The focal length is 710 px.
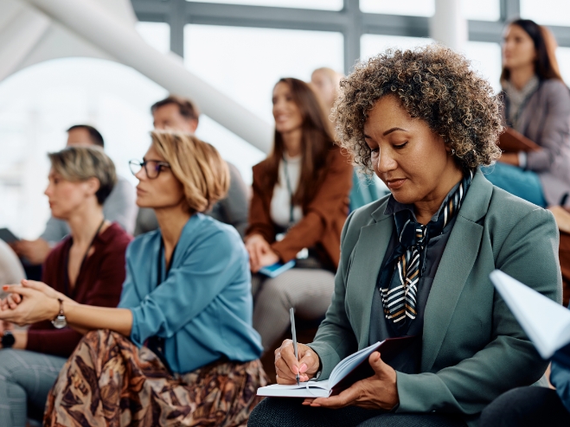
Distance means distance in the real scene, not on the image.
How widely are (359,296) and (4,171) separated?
483 cm

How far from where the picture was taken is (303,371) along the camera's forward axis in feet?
4.85

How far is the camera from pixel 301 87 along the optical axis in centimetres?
318

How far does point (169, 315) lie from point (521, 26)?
7.18ft

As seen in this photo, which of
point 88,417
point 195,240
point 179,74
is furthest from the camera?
point 179,74

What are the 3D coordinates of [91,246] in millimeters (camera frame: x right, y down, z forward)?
(-759, 131, 2796)

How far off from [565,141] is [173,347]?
1956 millimetres

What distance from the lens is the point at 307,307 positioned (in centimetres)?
287

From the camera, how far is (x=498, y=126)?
1607mm

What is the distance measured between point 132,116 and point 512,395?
16.6 ft

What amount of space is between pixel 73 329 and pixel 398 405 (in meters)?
1.46

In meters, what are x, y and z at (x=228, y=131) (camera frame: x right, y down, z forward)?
(-0.41, -0.60, 5.21)

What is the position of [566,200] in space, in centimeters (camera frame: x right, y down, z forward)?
(114, -5, 287)

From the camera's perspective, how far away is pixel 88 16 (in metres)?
4.92

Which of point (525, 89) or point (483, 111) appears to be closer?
point (483, 111)

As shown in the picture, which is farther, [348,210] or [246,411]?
[348,210]

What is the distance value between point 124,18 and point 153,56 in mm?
664

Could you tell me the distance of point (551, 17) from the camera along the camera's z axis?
252 inches

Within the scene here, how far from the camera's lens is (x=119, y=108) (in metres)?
5.86

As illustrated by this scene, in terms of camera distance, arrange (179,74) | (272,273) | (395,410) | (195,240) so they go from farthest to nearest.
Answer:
1. (179,74)
2. (272,273)
3. (195,240)
4. (395,410)

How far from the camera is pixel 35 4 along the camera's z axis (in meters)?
4.93

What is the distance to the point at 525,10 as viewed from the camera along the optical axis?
6.33 meters

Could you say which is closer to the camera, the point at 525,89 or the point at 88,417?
the point at 88,417
